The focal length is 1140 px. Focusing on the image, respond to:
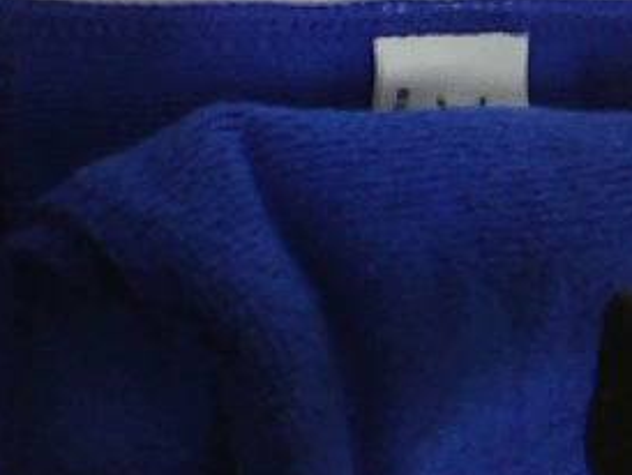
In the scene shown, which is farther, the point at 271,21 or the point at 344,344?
the point at 271,21

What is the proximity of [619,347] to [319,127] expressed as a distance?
4.2 cm

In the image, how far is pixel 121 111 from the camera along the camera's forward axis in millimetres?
151

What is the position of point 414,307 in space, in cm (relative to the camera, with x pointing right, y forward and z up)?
(1.1, 13.3, -0.8)

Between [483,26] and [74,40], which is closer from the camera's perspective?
[74,40]

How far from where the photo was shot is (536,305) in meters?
0.141

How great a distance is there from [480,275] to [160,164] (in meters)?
0.040

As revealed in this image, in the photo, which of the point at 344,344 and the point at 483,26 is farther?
the point at 483,26

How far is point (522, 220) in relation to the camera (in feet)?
0.462

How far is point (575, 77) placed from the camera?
18.0 centimetres

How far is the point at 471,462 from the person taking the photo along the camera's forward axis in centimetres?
14.1

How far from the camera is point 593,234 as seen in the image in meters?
0.144

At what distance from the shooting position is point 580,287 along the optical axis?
0.470 ft

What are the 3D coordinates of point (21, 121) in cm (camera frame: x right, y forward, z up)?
(-3.9, 14.7, 1.5)

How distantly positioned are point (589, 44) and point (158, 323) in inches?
3.39

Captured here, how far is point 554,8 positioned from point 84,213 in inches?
3.36

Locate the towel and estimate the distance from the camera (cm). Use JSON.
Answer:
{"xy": [404, 335], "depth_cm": 13.3}

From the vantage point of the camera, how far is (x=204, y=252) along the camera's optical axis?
5.01 inches
